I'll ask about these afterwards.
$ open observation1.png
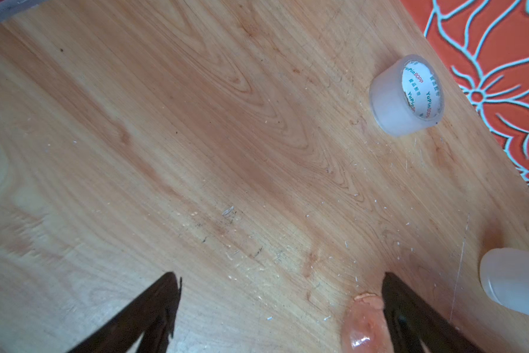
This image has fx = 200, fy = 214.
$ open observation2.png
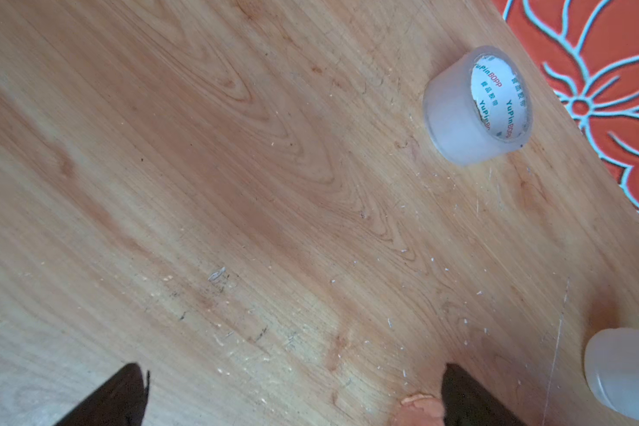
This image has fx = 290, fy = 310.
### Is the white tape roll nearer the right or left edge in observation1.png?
right

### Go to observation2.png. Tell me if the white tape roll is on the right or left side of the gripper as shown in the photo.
right

